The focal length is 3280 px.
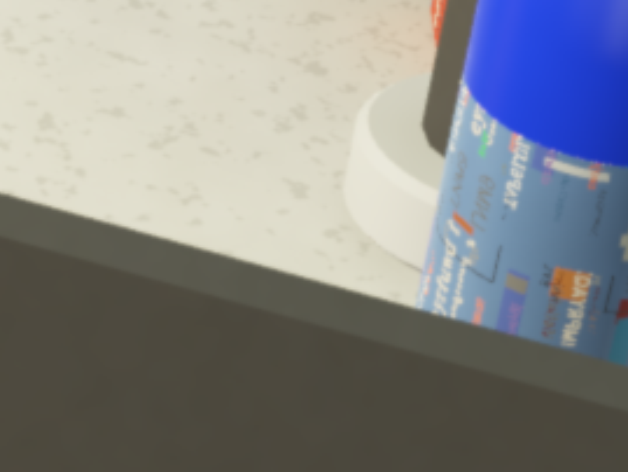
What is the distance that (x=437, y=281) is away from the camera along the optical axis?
1.023 meters

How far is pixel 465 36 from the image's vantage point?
1186 mm

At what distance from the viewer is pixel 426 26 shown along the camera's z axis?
138.1cm

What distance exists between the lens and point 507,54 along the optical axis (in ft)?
3.188

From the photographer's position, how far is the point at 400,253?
1.203m

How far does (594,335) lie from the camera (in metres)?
1.000
